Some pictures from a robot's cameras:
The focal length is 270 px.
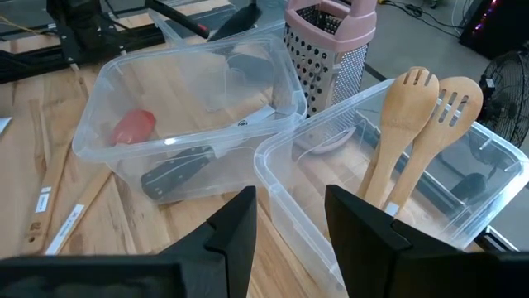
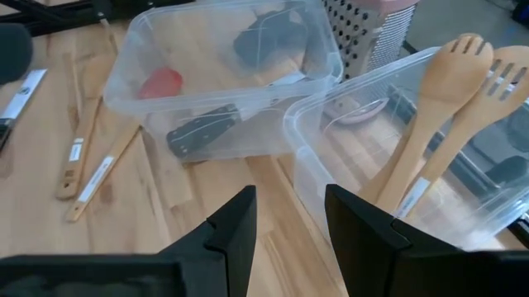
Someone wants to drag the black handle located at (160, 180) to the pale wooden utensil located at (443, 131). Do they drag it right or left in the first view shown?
Right
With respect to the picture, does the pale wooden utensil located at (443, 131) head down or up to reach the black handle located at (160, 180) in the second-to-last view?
Down
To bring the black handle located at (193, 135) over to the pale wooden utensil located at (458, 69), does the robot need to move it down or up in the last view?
Up
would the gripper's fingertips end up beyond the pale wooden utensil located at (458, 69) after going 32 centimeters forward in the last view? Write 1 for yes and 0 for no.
1
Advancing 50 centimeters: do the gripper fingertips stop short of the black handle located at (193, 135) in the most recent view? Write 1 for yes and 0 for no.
0
